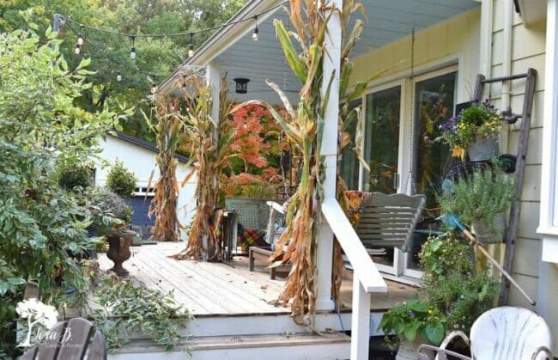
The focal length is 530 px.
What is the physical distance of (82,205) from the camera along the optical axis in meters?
4.18

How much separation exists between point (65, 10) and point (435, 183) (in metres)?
15.7

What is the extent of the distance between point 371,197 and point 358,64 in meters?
3.14

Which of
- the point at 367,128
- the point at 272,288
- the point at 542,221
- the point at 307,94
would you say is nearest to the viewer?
the point at 542,221

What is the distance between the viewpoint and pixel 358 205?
4.39 meters

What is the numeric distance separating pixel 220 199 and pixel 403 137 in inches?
201

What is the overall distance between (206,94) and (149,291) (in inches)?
136

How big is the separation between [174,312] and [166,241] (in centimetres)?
583

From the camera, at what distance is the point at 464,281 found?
3703mm

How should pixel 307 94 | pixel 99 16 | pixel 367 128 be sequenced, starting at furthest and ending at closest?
1. pixel 99 16
2. pixel 367 128
3. pixel 307 94

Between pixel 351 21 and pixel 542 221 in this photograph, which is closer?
pixel 542 221

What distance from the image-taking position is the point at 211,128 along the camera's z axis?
21.6 ft

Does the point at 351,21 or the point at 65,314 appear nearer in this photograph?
the point at 65,314

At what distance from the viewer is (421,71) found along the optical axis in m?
5.62

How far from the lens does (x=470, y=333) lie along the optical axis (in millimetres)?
3479

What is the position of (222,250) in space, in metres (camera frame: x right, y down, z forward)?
(-0.70, 0.88, 6.67)

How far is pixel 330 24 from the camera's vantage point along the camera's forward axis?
12.7ft

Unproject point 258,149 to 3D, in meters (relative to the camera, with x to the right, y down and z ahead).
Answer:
(-0.41, -0.62, 10.77)

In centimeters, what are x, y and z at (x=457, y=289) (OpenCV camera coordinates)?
(122, 75, 362)

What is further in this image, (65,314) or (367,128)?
(367,128)

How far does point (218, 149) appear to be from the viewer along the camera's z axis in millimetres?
6664

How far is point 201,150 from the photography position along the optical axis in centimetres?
662

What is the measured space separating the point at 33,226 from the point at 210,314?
1.28 metres
